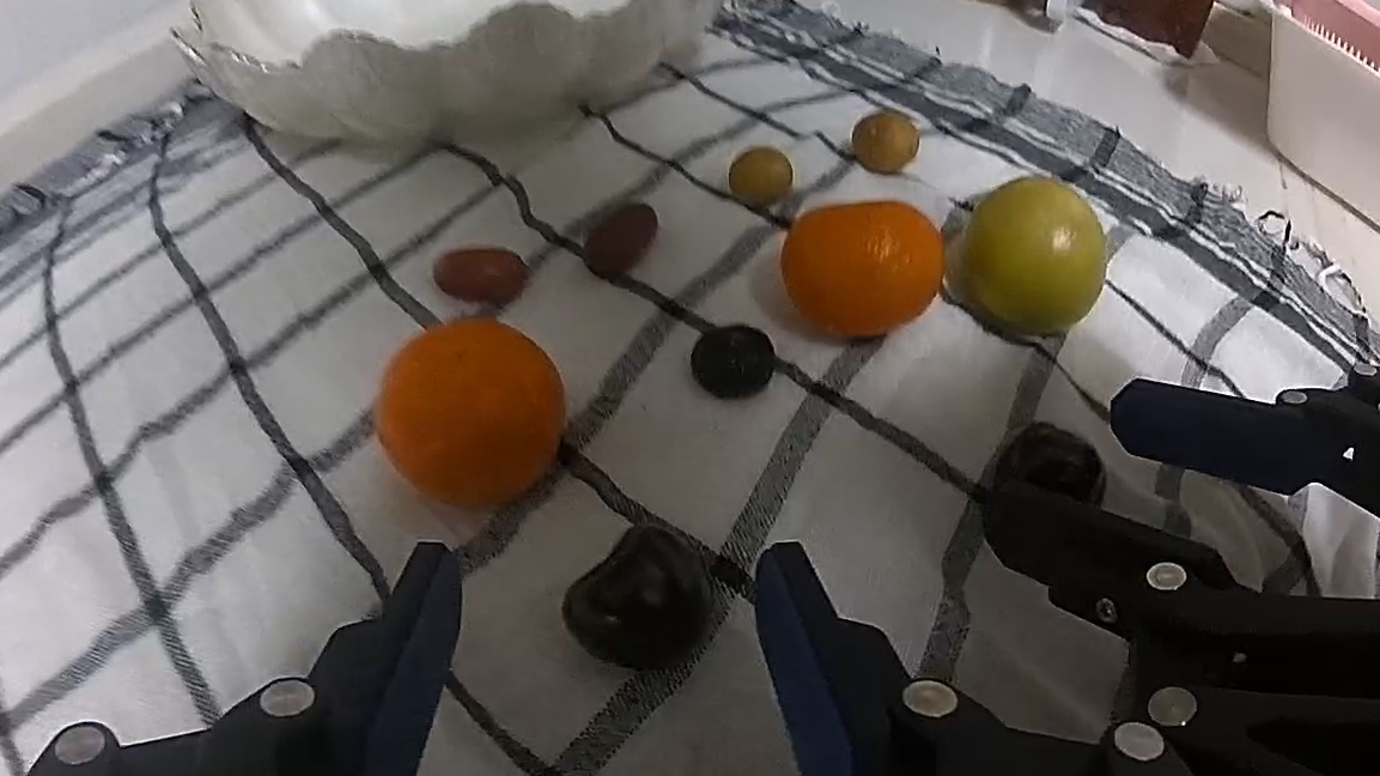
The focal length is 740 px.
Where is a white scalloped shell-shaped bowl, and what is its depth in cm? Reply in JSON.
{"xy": [505, 18], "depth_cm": 22.5}
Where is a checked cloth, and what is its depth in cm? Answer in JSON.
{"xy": [79, 467], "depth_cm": 18.7}
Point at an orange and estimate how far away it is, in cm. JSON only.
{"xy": [472, 413], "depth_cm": 15.7}
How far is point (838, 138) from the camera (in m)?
0.291
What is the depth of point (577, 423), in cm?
19.0
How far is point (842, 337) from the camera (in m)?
0.206
